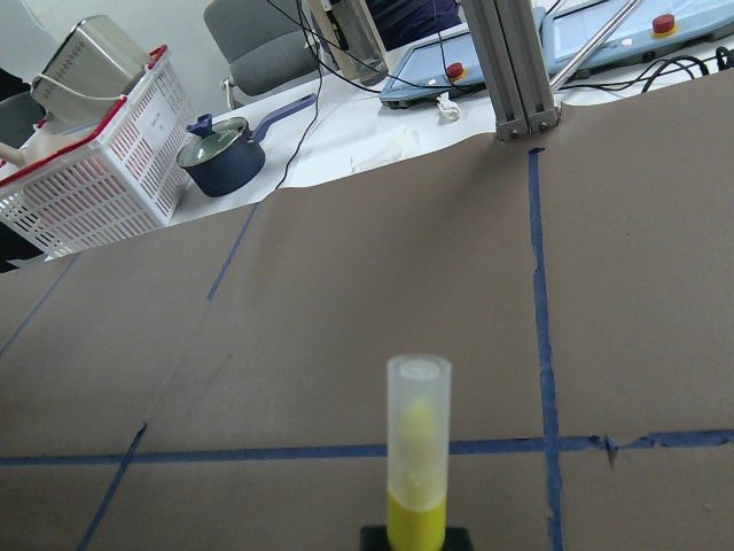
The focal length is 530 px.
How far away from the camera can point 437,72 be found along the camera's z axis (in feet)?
3.29

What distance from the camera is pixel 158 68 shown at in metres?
1.21

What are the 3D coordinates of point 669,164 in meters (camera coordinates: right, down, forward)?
(0.274, -0.099, 0.482)

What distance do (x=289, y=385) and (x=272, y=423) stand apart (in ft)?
0.13

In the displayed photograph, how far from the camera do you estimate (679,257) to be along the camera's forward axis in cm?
41.0

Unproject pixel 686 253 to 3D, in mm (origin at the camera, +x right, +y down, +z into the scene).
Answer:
(246, -16, 410)

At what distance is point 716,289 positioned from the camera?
0.38 meters

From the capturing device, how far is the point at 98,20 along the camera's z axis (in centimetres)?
116.1

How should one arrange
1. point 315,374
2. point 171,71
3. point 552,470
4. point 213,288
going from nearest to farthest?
point 552,470 < point 315,374 < point 213,288 < point 171,71

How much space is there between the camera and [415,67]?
3.490 feet

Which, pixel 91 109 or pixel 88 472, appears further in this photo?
pixel 91 109

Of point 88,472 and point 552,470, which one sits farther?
point 88,472

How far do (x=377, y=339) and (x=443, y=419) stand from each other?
0.35m

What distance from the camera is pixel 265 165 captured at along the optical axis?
1.12 m

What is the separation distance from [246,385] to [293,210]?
28.2 centimetres

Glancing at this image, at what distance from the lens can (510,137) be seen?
60.4 cm

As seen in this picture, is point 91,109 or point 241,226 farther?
point 91,109

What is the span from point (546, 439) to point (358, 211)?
37.5 centimetres

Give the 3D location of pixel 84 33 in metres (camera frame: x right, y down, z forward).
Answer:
(-0.587, -0.496, 1.092)

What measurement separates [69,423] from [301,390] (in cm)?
30.9

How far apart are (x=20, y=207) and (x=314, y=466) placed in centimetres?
93.1

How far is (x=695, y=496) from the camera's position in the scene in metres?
0.30

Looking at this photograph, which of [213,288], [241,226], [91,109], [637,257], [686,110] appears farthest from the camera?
[91,109]
